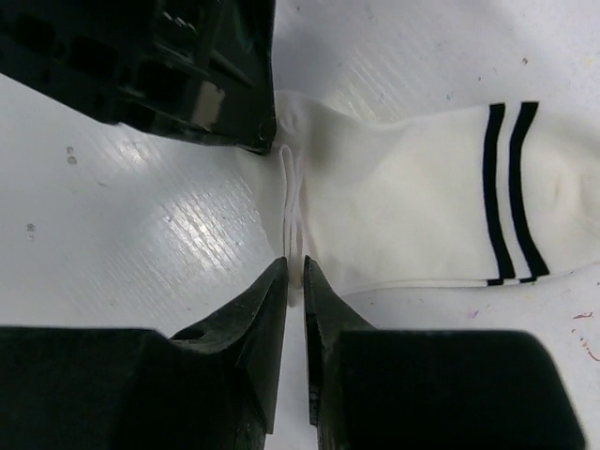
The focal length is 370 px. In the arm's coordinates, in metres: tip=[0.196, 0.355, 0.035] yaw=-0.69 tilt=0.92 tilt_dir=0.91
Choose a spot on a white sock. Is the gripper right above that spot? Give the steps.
White sock: pixel (405, 205)
Spot straight below the gripper: (298, 265)
Error right in the picture ≈ 0.049 m
Error up in the picture ≈ 0.027 m
Picture right, in the arm's axes = (cos(yaw), sin(yaw)) = (cos(-0.69), sin(-0.69)) = (0.771, -0.637)
Picture up, in the arm's axes = (-sin(yaw), cos(yaw)) = (0.637, 0.771)
Move = error right × picture right + error up × picture up = 0.049 × (0.771, -0.637) + 0.027 × (0.637, 0.771) = (0.055, -0.010) m
New position = tip + move = (0.196, 0.355) + (0.055, -0.010) = (0.251, 0.345) m
Length of the move = √(0.055² + (-0.010)²) = 0.056 m
Lined up (within 0.02 m)? 0.056 ≥ 0.02, so no
